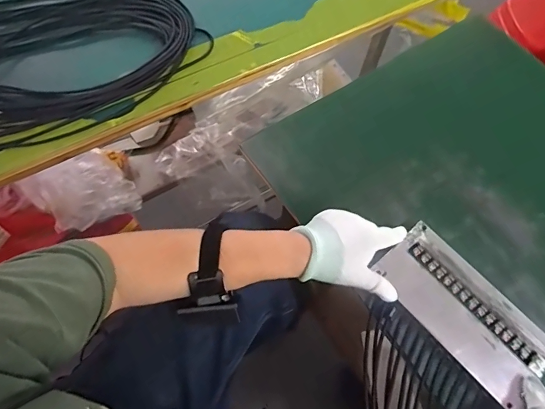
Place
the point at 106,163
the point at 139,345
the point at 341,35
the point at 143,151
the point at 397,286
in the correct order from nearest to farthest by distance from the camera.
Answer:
the point at 397,286
the point at 139,345
the point at 341,35
the point at 106,163
the point at 143,151

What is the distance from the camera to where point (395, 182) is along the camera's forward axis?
527 millimetres

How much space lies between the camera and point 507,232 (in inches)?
19.51

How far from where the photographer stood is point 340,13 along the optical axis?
0.628 meters

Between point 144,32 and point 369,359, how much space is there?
54.6cm

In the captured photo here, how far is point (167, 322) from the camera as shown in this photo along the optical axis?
513mm

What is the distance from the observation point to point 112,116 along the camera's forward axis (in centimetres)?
53.4

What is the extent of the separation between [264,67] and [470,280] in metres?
0.401

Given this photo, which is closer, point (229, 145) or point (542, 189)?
point (542, 189)

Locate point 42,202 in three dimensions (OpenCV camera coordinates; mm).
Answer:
(-468, -5, 809)

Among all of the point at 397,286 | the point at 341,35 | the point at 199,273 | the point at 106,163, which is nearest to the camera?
the point at 199,273

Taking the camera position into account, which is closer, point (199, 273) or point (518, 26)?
point (199, 273)

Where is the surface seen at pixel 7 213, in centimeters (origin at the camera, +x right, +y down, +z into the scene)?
(-53.4, 1.8, 80.3)

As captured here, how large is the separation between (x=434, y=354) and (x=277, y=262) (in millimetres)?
201

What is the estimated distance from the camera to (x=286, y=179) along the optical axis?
1.732 ft

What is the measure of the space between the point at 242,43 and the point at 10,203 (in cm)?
57.9

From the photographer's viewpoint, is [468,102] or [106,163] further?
[106,163]

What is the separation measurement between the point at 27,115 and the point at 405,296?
0.527 m

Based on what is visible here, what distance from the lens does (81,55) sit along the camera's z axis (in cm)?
57.3

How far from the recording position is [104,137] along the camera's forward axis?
0.528 m

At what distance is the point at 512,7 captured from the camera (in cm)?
119.2

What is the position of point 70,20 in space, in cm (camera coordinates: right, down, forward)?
(-30.5, -27.7, 59.5)

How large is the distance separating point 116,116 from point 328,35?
1.131 ft
